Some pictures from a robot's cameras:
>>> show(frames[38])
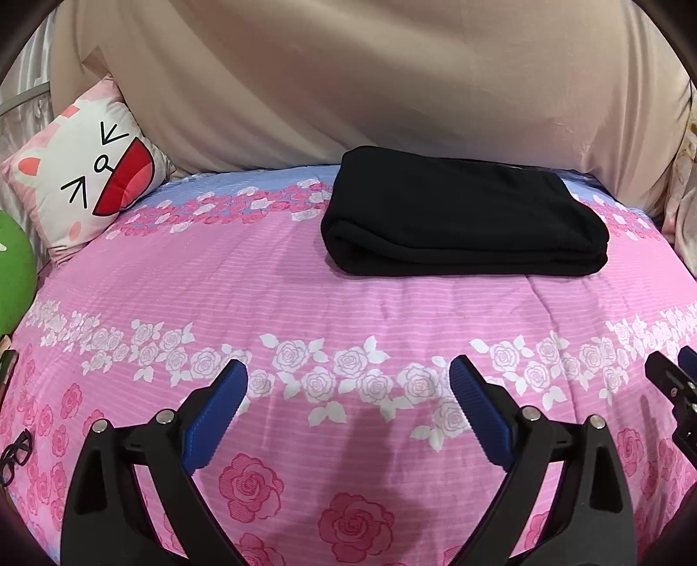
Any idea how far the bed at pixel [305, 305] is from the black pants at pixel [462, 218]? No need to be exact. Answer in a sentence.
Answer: The straight-line distance between the bed at pixel [305, 305] and the black pants at pixel [462, 218] is 15cm.
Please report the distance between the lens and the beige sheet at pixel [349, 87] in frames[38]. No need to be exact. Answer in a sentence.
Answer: The beige sheet at pixel [349, 87] in frames[38] has a depth from the camera of 32cm.
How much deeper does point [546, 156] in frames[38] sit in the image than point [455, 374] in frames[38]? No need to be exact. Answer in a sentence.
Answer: Taking point [455, 374] in frames[38] as the reference, point [546, 156] in frames[38] is farther away by 25cm.
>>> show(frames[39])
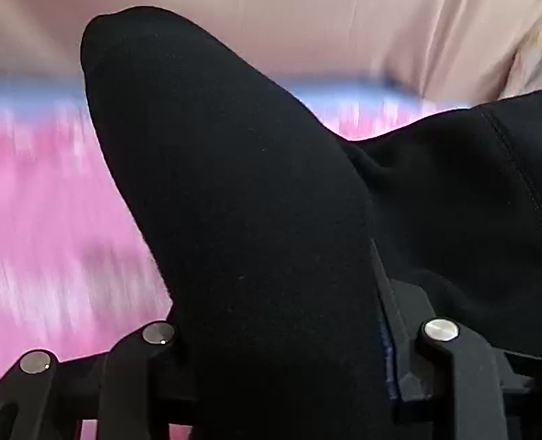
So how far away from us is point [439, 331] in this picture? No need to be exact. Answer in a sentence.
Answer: Looking through the camera, point [439, 331] is about 8cm away.
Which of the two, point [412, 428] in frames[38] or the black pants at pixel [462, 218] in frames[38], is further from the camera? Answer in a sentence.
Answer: Comparing the black pants at pixel [462, 218] in frames[38] and point [412, 428] in frames[38], the more distant object is the black pants at pixel [462, 218] in frames[38].
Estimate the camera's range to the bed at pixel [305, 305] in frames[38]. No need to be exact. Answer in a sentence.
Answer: The distance between the lens and the bed at pixel [305, 305] in frames[38] is 21cm.
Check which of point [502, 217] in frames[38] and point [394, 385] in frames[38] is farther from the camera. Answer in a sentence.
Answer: Of point [502, 217] in frames[38] and point [394, 385] in frames[38], the more distant from the viewpoint is point [502, 217] in frames[38].
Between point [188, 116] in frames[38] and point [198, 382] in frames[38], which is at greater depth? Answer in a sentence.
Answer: Of the pair point [188, 116] in frames[38] and point [198, 382] in frames[38], the one farther out is point [188, 116] in frames[38].
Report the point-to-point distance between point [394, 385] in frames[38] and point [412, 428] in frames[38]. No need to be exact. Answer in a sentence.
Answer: A string stretched from point [394, 385] in frames[38] to point [412, 428] in frames[38] would measure 3cm.
